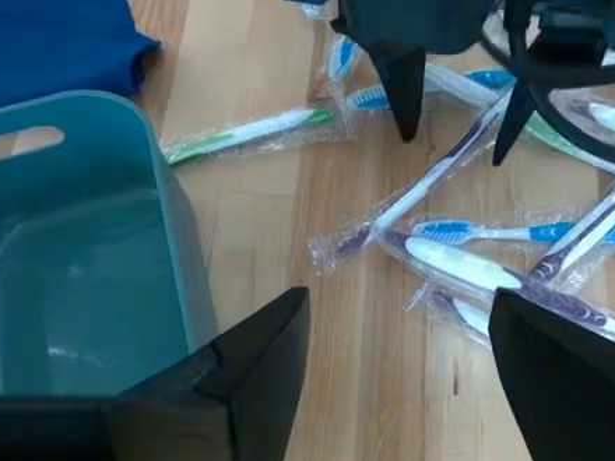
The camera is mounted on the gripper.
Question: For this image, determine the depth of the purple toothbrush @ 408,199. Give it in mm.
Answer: 247 millimetres

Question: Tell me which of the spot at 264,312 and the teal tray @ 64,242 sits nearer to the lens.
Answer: the spot at 264,312

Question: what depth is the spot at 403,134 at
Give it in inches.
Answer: 10.2 inches

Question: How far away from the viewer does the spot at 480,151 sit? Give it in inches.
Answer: 10.2 inches

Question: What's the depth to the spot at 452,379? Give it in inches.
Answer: 8.9 inches

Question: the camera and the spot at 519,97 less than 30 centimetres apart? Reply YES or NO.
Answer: YES

